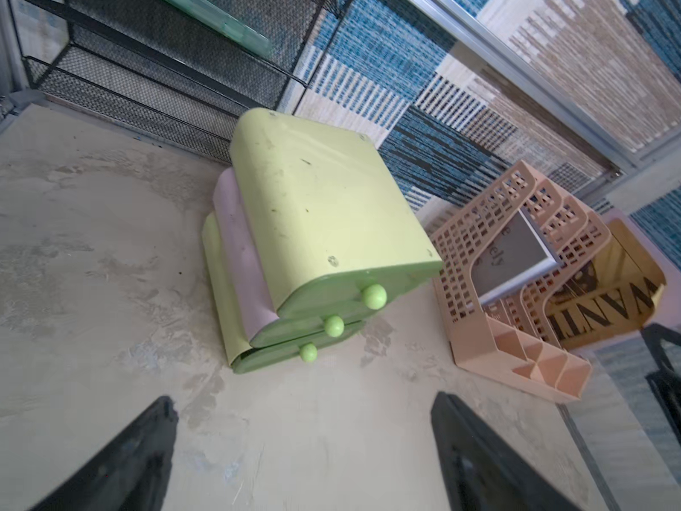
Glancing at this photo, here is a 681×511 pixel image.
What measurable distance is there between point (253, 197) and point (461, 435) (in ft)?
0.808

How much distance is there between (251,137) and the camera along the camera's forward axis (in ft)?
0.915

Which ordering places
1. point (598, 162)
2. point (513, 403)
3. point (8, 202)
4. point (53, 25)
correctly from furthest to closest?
point (598, 162) → point (513, 403) → point (53, 25) → point (8, 202)

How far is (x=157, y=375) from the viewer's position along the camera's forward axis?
1.018ft

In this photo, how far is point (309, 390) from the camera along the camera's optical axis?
15.84 inches

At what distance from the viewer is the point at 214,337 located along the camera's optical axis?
14.49 inches

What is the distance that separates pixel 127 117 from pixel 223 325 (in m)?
0.390

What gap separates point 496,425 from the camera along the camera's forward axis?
1.868 feet

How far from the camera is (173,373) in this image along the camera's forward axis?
0.320 meters

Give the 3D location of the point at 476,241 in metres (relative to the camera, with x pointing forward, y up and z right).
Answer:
(0.679, 0.030, 0.298)

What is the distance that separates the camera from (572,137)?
0.665 metres

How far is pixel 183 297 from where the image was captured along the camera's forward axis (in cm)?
37.2

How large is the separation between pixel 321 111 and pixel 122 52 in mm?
333

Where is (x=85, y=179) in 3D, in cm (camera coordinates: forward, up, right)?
(38.4, 10.5, -37.9)

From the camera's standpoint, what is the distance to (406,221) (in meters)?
0.323

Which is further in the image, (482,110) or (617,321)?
(617,321)

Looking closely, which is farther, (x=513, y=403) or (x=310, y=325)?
(x=513, y=403)

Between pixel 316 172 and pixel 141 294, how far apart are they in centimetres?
27.1

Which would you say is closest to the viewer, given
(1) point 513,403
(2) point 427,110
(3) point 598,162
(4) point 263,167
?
(4) point 263,167

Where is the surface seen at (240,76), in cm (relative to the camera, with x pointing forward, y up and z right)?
(46.6, 28.6, -17.2)

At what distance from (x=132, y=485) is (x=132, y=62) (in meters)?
0.572

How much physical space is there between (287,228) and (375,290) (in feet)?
0.335

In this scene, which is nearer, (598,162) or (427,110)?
(427,110)
